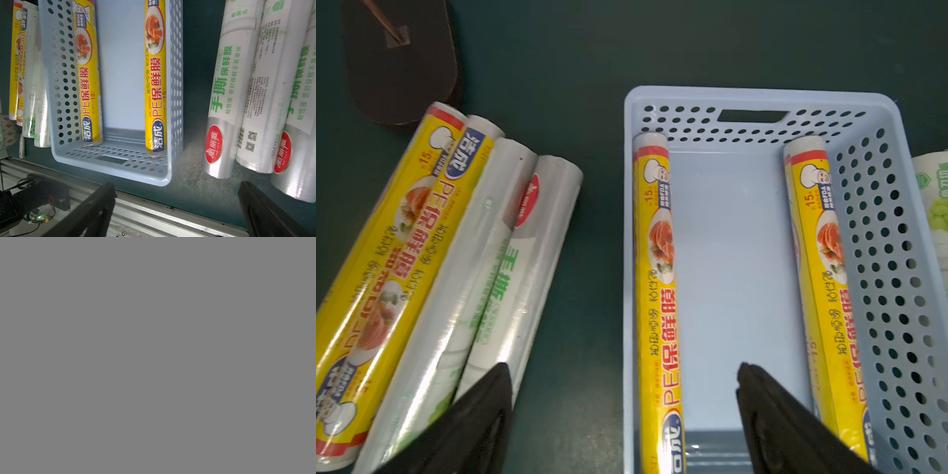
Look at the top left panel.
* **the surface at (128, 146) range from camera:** 292 millimeters
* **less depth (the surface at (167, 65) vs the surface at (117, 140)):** the surface at (167, 65)
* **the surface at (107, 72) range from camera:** 310 millimeters
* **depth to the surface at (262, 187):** 196 millimeters
